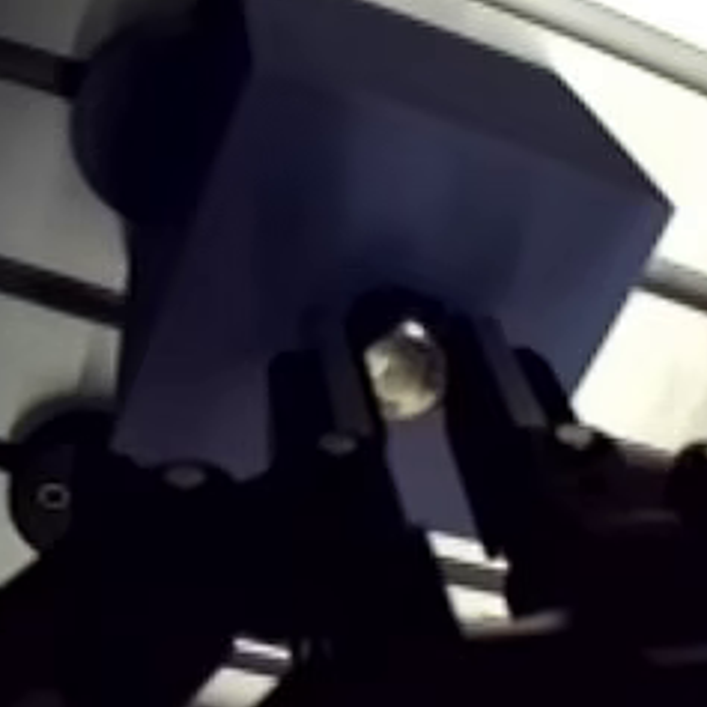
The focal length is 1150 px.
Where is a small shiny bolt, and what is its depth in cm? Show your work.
Location: (407, 341)
Edge pixels: (390, 332), (424, 412)
Apparent size = √((424 - 390)² + (412 - 332)²) = 87 px
Real size ≈ 1.4 cm
Distance = focal length · real size / apparent size = 1150 · 1.4 / 87 = 18.5 cm
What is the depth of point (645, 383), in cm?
27.6
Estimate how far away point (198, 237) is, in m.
0.179
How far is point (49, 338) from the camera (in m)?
0.270
